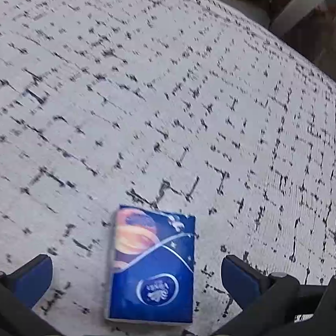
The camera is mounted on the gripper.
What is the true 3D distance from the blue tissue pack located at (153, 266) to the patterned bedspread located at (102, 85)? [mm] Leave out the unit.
164
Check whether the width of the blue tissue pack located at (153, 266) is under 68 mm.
yes
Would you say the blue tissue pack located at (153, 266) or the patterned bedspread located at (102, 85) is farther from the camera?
patterned bedspread
